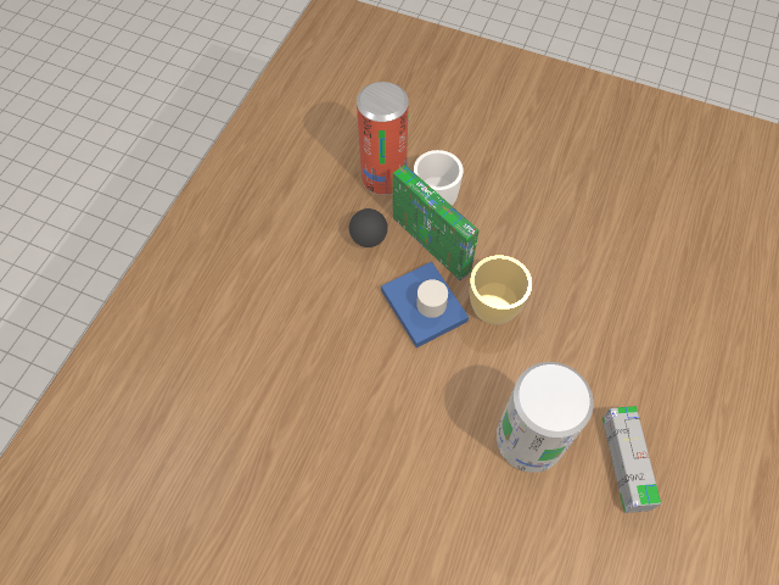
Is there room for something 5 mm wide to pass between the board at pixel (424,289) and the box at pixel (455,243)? Yes
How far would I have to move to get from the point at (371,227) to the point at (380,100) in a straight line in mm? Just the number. 132
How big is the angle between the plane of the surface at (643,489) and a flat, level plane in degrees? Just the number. 0
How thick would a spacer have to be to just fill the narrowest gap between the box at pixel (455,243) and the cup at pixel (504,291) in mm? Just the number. 14
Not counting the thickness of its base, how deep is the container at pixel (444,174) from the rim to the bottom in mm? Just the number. 41
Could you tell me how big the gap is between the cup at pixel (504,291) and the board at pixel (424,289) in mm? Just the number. 9
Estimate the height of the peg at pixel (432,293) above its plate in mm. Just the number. 25
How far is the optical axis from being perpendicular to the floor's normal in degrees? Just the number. 62
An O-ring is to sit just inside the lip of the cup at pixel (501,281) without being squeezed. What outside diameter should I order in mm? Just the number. 54
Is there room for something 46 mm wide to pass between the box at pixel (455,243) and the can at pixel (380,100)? No
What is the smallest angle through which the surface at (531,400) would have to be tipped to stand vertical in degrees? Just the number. 90
